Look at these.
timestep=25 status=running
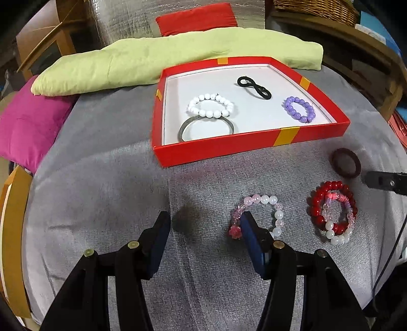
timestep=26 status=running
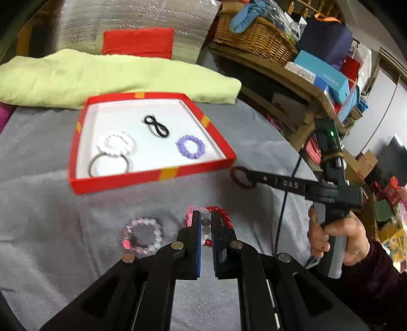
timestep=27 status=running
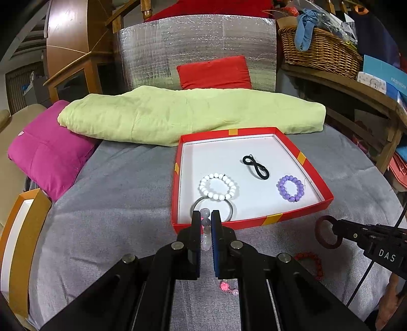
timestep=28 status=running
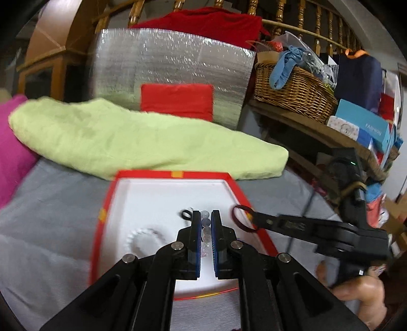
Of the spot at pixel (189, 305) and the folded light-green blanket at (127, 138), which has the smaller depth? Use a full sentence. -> Between the spot at pixel (189, 305) and the folded light-green blanket at (127, 138), the one closer to the camera is the spot at pixel (189, 305).
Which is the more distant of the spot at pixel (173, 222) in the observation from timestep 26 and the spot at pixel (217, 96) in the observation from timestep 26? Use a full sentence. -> Given the spot at pixel (173, 222) in the observation from timestep 26 and the spot at pixel (217, 96) in the observation from timestep 26, the farther one from the lens is the spot at pixel (217, 96) in the observation from timestep 26.
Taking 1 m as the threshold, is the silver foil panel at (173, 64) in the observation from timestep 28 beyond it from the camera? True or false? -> False
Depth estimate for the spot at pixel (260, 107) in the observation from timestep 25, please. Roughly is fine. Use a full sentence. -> The photo places the spot at pixel (260, 107) in the observation from timestep 25 at a depth of 0.20 m.
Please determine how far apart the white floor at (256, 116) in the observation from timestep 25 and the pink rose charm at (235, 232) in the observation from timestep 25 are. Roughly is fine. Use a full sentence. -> The real-world distance between the white floor at (256, 116) in the observation from timestep 25 and the pink rose charm at (235, 232) in the observation from timestep 25 is approximately 0.15 m.
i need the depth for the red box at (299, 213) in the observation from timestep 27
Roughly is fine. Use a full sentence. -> Judging by eye, the red box at (299, 213) in the observation from timestep 27 is 0.20 m from the camera.
